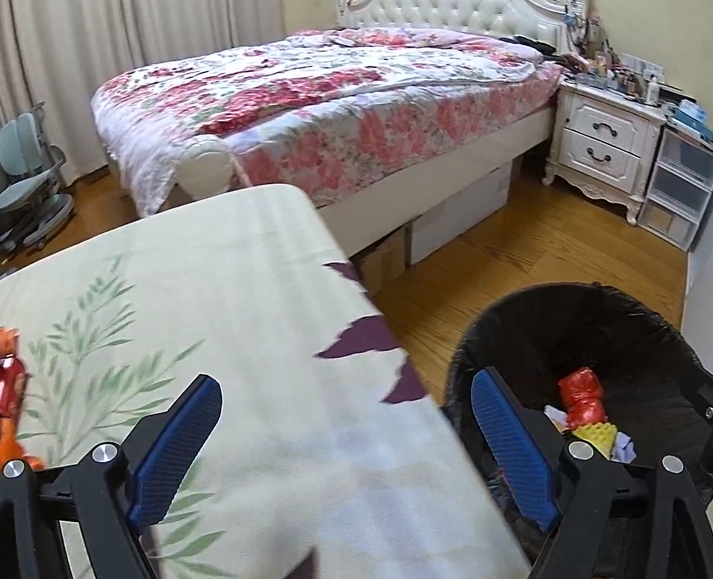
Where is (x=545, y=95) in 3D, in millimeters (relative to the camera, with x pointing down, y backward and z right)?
(-837, -1275, 835)

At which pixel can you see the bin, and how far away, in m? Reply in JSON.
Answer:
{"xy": [638, 321], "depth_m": 0.296}

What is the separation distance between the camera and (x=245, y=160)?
1.870 feet

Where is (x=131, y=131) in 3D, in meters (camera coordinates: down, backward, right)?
(-0.382, -0.703, -0.544)

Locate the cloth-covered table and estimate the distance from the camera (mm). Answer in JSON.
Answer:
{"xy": [233, 309], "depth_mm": 228}

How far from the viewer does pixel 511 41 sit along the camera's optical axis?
142.6cm

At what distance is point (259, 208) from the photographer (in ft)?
1.067

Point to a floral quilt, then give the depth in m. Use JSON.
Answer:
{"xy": [329, 119], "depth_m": 0.653}

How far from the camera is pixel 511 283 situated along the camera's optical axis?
1.169m

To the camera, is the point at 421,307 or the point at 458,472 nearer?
the point at 458,472

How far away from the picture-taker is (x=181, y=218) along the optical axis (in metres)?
0.322

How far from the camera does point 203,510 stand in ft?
0.437

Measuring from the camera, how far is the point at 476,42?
52.24 inches

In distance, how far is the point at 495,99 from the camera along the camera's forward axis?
3.339 feet

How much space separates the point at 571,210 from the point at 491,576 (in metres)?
1.760

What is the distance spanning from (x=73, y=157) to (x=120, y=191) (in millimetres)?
639

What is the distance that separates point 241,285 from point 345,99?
606 mm

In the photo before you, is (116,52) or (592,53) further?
(116,52)

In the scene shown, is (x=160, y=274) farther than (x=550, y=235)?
No

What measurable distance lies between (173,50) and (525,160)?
8.559ft

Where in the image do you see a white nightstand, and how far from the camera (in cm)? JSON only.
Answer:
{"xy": [602, 148], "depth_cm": 132.4}
